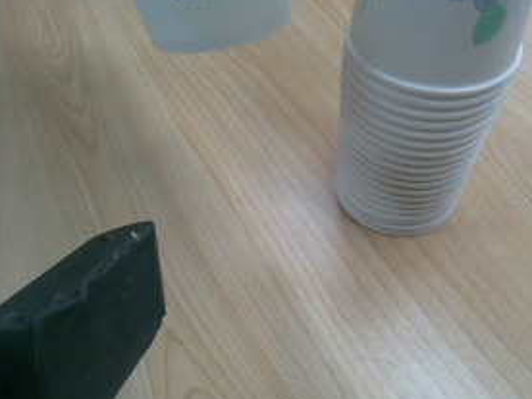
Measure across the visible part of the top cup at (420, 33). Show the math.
Real size ≈ 6.2 cm
Edges: (349, 33), (521, 33)
Size in pixels = 521 - 349 = 172 px
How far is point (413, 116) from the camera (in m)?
0.17
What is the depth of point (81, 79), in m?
0.31
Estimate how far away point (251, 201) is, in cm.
24.5
